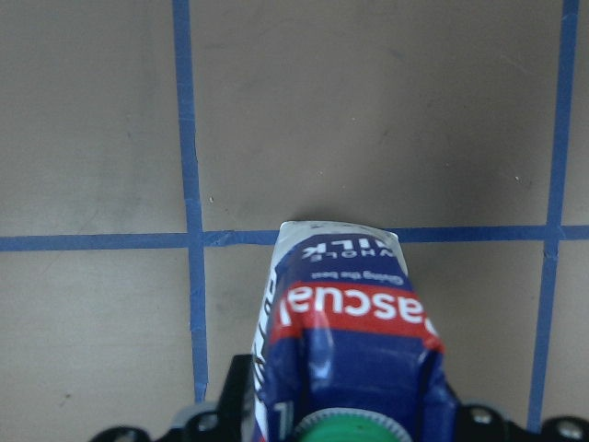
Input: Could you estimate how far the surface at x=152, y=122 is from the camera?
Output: Looks like 264mm.
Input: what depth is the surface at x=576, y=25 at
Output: That's 259mm.
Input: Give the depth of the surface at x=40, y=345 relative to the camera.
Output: 287mm, roughly.
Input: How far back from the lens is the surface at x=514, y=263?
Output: Depth: 285mm.
